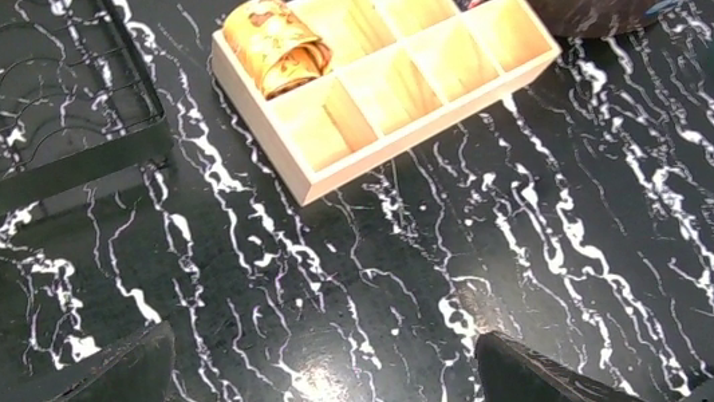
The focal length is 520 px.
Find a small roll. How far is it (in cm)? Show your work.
Position in the image: (280, 52)
Edge pixels: (249, 1), (304, 84)
Apparent size = √((304 − 249)² + (84 − 1)²) = 100 px
Physical size ≈ 7.9 cm
Depth = focal length × physical size ÷ apparent size = 520 × 7.9 ÷ 100 = 41.1 cm
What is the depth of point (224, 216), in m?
0.464
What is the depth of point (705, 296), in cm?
56.0
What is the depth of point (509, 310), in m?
0.504
